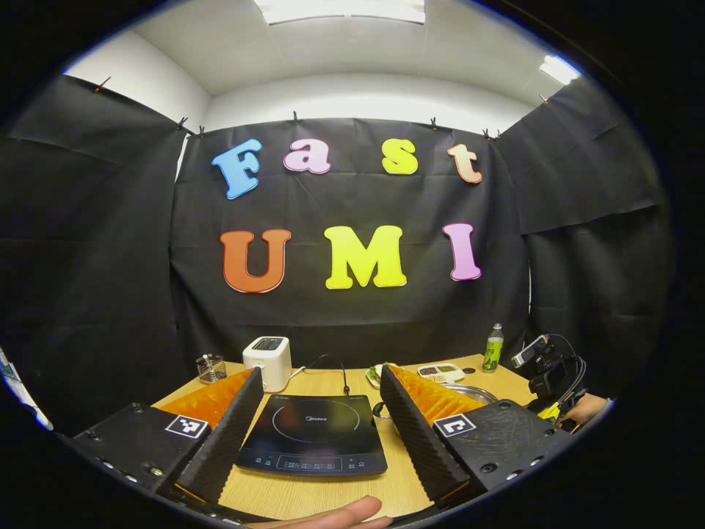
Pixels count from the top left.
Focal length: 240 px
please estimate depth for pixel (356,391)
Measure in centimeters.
Approx. 62 cm

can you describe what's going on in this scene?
a two-jawed gripper with orange inner pads is reaching over a wooden table with a black induction cooktop, a white toaster and a green bottle on it. black curtains hang around the table, with colourful letters spelling "fast umi" on the back one. parts of someone's hands show at the bottom and right.

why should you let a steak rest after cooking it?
resting helps the meat hold on to its juices when you cut it.

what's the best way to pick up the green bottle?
grip it gently around the middle, keeping it upright

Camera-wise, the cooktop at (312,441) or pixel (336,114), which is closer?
The cooktop at (312,441)

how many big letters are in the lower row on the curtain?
three letters

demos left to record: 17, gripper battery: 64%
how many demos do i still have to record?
you still have 17 demos left to record.

